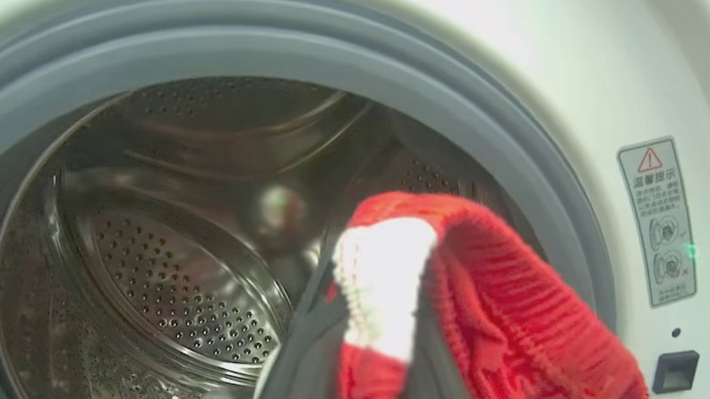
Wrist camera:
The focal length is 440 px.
the surface at x=621, y=12 observed depth:
13.6cm
the surface at x=57, y=85 distance from viewpoint:
12.7cm
the surface at x=288, y=63 / the surface at x=582, y=284 distance:
13.6cm
depth of the surface at x=288, y=63:
13.0cm
camera proximity the surface at x=687, y=8 vs the surface at x=582, y=284:
the surface at x=687, y=8
viewer distance to the surface at x=594, y=250:
16.0cm
the surface at x=544, y=222 camera depth:
15.7cm
